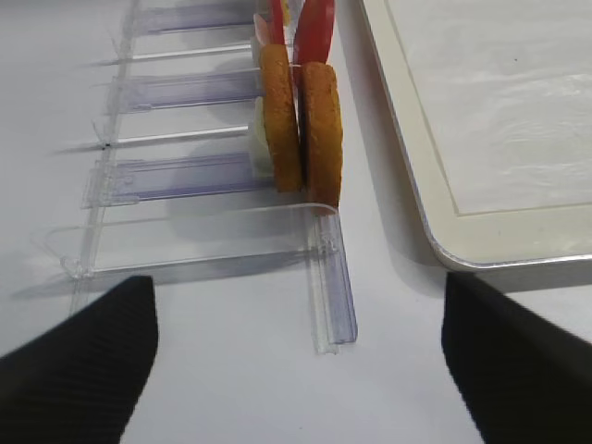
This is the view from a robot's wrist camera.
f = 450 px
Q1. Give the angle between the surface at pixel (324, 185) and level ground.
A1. 81 deg

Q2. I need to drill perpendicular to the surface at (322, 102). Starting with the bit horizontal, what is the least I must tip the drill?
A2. 79 deg

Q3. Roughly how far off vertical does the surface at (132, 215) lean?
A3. 90 deg

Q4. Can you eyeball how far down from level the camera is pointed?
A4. 59 deg

